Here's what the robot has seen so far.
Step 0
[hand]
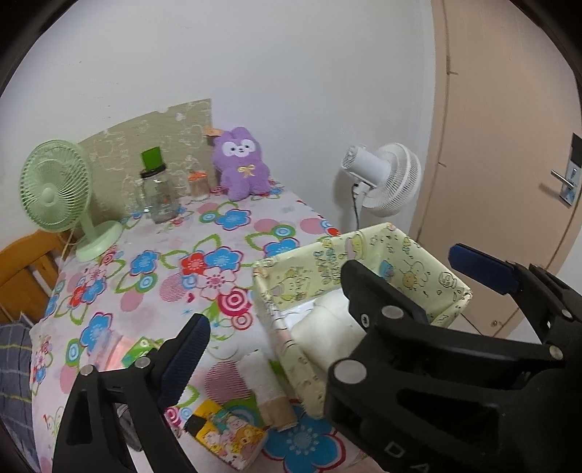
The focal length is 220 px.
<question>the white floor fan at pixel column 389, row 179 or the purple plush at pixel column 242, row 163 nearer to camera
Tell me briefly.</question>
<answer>The purple plush is closer to the camera.</answer>
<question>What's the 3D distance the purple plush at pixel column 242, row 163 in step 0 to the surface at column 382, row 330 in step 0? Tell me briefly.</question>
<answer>approx 57.1cm</answer>
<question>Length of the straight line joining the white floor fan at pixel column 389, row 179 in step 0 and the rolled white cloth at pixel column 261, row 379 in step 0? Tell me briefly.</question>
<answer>Just about 71.4cm.</answer>
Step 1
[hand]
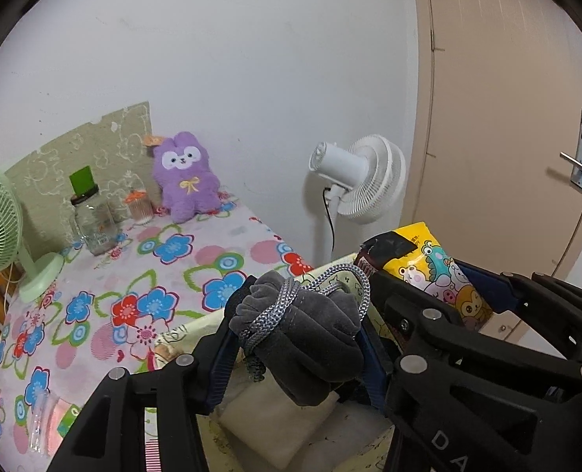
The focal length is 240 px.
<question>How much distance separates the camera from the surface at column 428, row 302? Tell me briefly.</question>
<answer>7.9cm.</answer>
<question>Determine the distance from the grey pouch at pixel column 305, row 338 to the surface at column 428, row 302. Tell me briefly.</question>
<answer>Straight line: 5.0cm.</answer>
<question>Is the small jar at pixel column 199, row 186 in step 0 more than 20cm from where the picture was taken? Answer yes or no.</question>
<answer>Yes</answer>
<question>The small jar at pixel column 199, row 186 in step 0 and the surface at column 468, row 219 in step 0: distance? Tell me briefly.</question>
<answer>Looks like 117.6cm.</answer>
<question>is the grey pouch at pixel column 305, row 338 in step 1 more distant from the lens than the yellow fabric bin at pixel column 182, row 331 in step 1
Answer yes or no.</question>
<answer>No</answer>
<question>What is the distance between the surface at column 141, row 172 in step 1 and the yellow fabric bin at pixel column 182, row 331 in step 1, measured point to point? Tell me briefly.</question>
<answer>Roughly 53.2cm.</answer>
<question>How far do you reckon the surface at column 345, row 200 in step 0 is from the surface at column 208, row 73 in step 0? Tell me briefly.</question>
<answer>About 75.6cm, straight-line.</answer>
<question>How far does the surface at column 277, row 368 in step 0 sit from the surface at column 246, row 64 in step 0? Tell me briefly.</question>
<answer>About 74.0cm.</answer>
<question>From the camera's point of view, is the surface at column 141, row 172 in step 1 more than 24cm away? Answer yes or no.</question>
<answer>Yes</answer>
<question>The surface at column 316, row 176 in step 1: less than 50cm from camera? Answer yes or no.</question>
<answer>No</answer>
